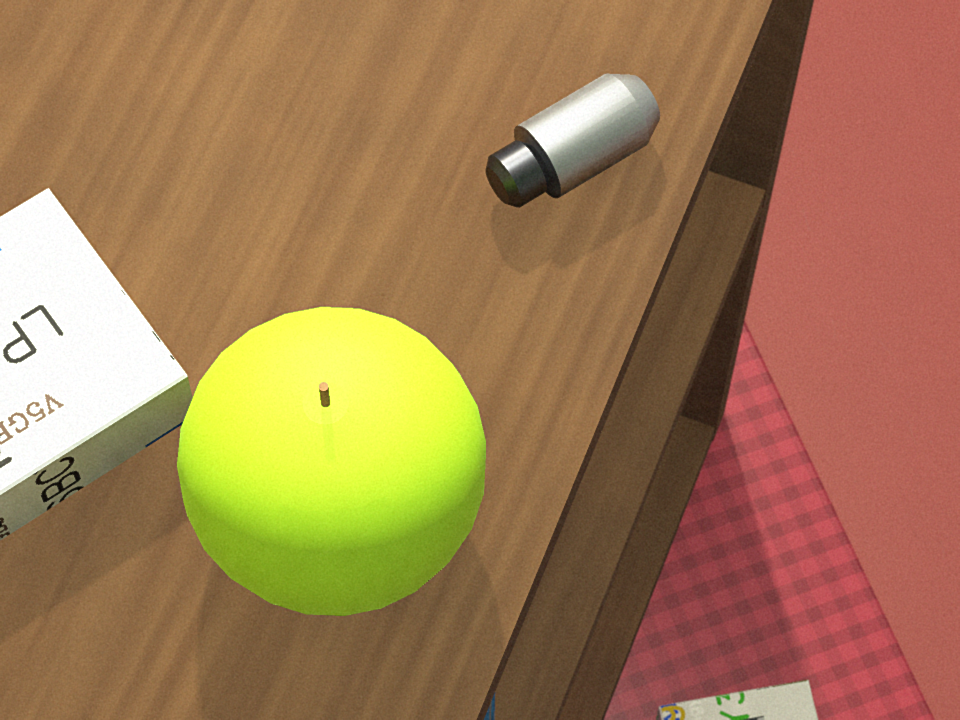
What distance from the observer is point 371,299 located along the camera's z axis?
0.749 metres

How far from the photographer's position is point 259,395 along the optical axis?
65.7cm

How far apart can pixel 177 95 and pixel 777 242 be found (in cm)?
131.3

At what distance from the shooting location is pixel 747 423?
1263 millimetres

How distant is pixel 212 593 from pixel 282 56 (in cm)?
17.1

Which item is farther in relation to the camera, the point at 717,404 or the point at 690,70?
the point at 717,404

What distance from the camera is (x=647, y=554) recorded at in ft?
3.990

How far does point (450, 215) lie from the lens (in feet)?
2.496

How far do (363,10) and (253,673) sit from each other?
0.694ft

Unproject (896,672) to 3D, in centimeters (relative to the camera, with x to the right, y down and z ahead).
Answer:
(19.3, 14.5, 121.0)

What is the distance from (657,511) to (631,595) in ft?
0.144

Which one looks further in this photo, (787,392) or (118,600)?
(787,392)

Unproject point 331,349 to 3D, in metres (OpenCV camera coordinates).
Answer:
(-0.038, -0.003, 0.662)

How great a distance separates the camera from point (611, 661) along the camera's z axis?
1194 millimetres

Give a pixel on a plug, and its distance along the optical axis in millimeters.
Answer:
(574, 140), 745 millimeters

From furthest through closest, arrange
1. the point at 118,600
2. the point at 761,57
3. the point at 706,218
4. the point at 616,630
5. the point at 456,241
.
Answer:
the point at 616,630, the point at 706,218, the point at 761,57, the point at 456,241, the point at 118,600

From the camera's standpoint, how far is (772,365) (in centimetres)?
200.4

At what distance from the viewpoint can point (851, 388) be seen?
199.7 centimetres
